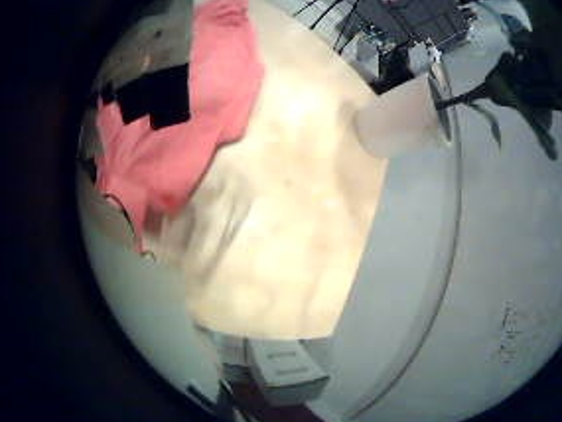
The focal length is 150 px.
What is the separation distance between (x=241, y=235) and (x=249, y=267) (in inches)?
2.40

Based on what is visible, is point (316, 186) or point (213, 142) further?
point (316, 186)

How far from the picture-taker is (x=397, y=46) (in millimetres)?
517

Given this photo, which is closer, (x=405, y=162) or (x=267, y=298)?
(x=267, y=298)

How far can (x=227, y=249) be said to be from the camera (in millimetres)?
274

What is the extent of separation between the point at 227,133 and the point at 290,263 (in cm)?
26.4

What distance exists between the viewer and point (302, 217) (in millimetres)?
304

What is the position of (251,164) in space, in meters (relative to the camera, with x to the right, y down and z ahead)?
(-0.056, -0.079, 0.266)

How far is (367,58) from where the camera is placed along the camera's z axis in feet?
2.398

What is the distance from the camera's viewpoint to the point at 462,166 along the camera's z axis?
322mm

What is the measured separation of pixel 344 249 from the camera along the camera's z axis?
34.2cm

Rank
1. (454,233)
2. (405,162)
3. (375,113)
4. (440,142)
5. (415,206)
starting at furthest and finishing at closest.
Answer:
(405,162) → (415,206) → (454,233) → (375,113) → (440,142)

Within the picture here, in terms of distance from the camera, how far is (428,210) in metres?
0.488

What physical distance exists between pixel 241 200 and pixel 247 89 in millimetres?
200

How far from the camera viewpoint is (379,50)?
627 millimetres

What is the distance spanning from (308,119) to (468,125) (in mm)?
963

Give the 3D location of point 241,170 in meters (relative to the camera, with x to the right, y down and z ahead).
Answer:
(-0.071, -0.067, 0.264)

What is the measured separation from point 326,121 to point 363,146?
0.128 meters

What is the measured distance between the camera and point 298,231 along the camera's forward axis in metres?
0.305

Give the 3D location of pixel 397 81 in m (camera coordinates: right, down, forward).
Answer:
(0.713, -0.878, 0.528)

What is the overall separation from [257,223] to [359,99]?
427 millimetres

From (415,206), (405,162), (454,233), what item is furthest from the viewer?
(405,162)

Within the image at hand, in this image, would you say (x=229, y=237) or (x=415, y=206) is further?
(x=415, y=206)
